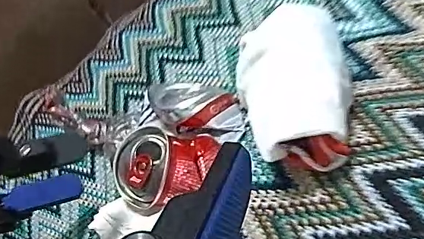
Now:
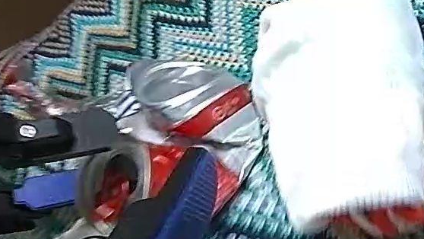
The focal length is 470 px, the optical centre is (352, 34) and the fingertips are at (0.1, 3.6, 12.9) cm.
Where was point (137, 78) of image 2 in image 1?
[154, 95]
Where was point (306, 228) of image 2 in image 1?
[273, 173]
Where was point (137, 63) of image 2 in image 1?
[150, 88]
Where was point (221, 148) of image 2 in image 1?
[216, 133]
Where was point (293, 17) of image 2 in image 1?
[259, 38]
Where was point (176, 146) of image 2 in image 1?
[186, 137]
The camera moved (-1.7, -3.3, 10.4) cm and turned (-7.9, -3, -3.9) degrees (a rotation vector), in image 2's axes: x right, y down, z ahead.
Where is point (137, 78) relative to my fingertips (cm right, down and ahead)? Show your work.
Same point in image 1: (154, 95)
Lens distortion: noticeable, but triangulation still works here
Corrected for the turn = (154, 95) rotated by (7.9, 3, 3.9) degrees = (182, 17)
Shift in y = 17 - 78 = -61 px
Pixels from centre = 17 - 34 = -17 px
Depth = (focal length · move down - pixels from centre · move ahead) / shift = (470 · (-3.3) - (-17) · 10.4) / (-61) = (-1551 - (-176.8)) / (-61) = -1374.2 / (-61) = 22.5 cm
Right of the camera ≈ -11.1 cm
Down from the camera ≈ 2.2 cm
Offset = (right, down, depth) - fingertips = (-11.1, 2.2, 22.5) - (0.1, 3.6, 12.9) = (-11.2, -1.4, 9.6) cm
If I closed now, would that point be between the fingertips? no
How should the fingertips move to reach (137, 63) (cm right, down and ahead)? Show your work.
Same point in image 1: (150, 88)
Lens distortion: noticeable, but triangulation still works here
Corrected for the turn = (150, 88) rotated by (7.9, 3, 3.9) degrees = (178, 10)
Shift in y = 10 - 63 = -53 px
Pixels from centre = 10 - 34 = -24 px
Depth = (focal length · move down - pixels from centre · move ahead) / shift = (470 · (-3.3) - (-24) · 10.4) / (-53) = (-1551 - (-249.6)) / (-53) = -1301.4 / (-53) = 24.6 cm
Right of the camera ≈ -12.1 cm
Down from the camera ≈ 1.6 cm
Offset = (right, down, depth) - fingertips = (-12.1, 1.6, 24.6) - (0.1, 3.6, 12.9) = (-12.2, -2.0, 11.7) cm
If I closed now, would that point be between the fingertips? no
